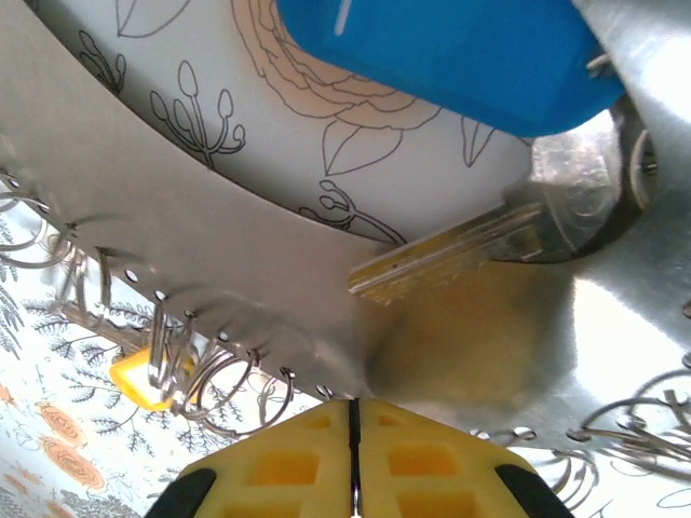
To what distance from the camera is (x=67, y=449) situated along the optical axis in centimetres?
21.1

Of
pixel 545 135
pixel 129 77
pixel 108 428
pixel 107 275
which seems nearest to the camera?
pixel 545 135

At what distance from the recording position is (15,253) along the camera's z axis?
130 mm

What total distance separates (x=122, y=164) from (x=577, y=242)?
91 millimetres

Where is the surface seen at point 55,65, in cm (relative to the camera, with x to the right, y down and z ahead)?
(-6.0, -3.9, 8.5)

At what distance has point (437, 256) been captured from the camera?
7.5cm

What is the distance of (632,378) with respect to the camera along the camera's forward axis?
0.075m

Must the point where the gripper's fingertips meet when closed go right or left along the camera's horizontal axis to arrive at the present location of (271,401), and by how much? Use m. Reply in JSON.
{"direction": "left", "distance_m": 0.023}

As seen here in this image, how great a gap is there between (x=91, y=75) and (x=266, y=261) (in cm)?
5.1

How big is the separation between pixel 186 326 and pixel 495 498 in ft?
0.287

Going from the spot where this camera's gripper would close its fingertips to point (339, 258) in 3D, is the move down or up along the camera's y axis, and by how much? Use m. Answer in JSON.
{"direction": "up", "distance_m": 0.036}

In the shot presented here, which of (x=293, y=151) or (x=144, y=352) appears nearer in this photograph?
(x=293, y=151)

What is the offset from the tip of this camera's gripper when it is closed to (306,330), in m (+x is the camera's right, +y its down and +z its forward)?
(-0.011, -0.019, 0.004)

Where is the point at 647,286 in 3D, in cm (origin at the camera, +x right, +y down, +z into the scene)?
(4.7, 0.4, 6.5)

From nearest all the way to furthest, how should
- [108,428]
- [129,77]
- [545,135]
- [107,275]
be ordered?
[545,135], [129,77], [107,275], [108,428]

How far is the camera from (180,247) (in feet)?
0.322

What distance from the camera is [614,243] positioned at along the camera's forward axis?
64 millimetres

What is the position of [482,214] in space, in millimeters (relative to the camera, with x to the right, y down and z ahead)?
(22, -7, 70)

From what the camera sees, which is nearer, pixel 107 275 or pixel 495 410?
pixel 495 410

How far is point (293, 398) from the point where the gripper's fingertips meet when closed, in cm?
2.8

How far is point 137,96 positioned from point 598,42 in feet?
0.260

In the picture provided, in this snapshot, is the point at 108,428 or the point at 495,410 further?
the point at 108,428

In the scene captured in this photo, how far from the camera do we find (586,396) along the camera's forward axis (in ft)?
0.264

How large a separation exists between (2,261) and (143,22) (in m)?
0.108

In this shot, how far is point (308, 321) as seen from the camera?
96mm

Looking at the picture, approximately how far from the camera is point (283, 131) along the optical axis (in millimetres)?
75
